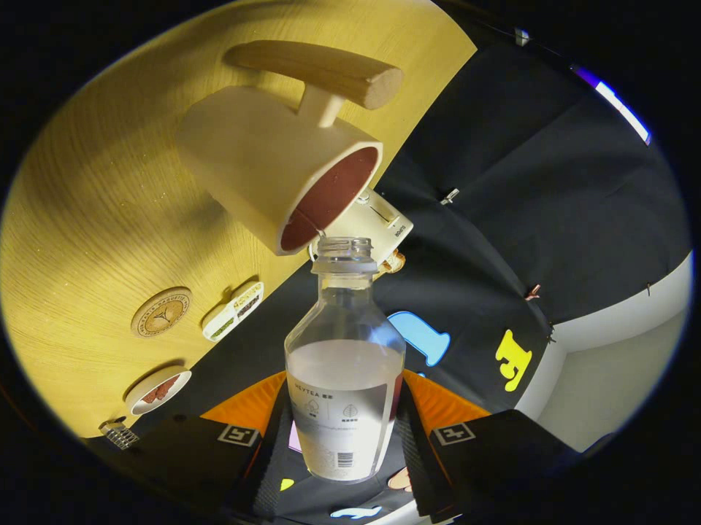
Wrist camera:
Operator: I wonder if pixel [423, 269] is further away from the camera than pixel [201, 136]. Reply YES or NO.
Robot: YES
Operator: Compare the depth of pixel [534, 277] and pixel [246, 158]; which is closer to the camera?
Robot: Pixel [246, 158], it seems.
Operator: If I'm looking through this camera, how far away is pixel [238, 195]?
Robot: That's 3.7 in.
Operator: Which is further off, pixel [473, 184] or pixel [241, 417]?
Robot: It would be pixel [473, 184].
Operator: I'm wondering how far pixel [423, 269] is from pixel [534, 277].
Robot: Just about 28.6 in.
